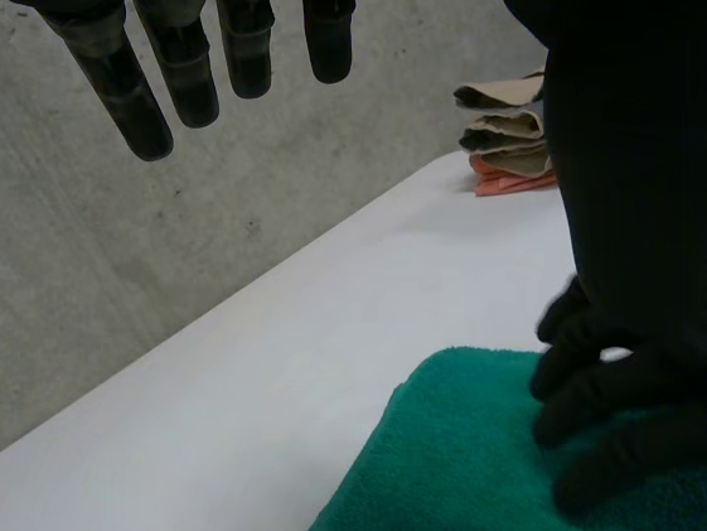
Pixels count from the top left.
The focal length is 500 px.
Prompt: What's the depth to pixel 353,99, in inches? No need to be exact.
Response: approximately 34 inches

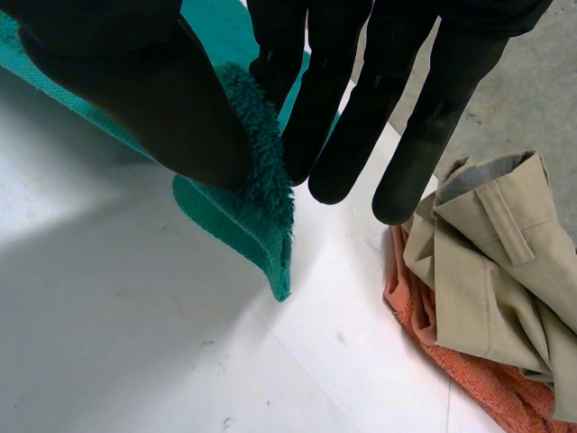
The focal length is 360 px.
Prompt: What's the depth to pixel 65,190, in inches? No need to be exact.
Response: approximately 6 inches

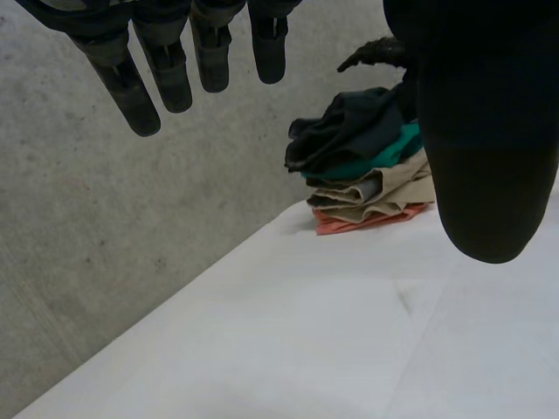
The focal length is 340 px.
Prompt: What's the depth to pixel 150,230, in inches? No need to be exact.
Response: approximately 28 inches

